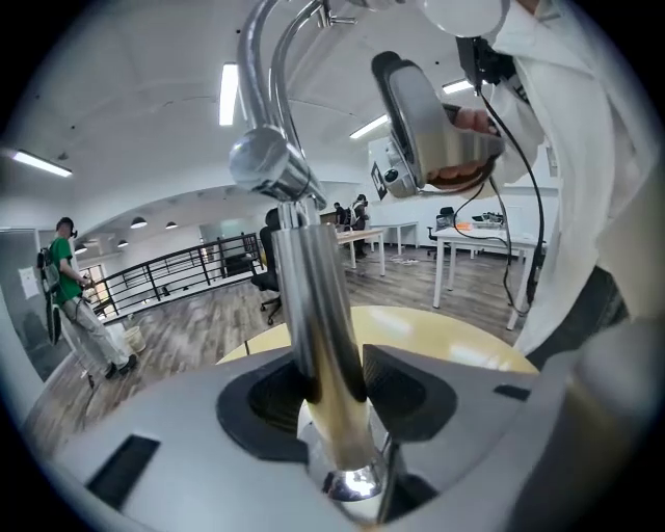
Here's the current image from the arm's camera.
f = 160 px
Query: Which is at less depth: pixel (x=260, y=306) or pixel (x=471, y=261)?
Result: Pixel (x=260, y=306).
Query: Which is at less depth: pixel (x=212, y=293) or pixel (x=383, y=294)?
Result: Pixel (x=383, y=294).
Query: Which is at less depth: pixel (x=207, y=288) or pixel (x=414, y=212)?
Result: Pixel (x=207, y=288).
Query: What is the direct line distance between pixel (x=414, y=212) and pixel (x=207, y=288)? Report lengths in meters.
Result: 5.31 m.
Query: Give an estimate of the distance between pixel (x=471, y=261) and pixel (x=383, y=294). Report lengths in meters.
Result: 2.07 m.
